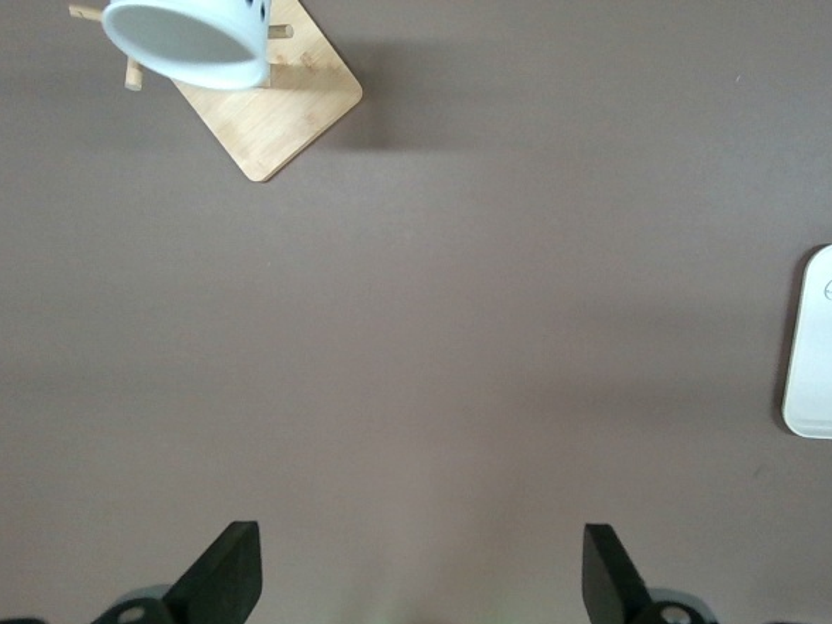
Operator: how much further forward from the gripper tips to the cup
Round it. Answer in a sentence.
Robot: The approach depth from the fingertips to the cup is about 0.21 m.
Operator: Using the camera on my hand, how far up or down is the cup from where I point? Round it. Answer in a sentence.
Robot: On the wrist cam picture, the cup is away from where the fingers aim, vertically, by 0.24 m up.
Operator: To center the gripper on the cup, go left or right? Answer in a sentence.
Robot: To line up with the cup, the gripper must shift left.
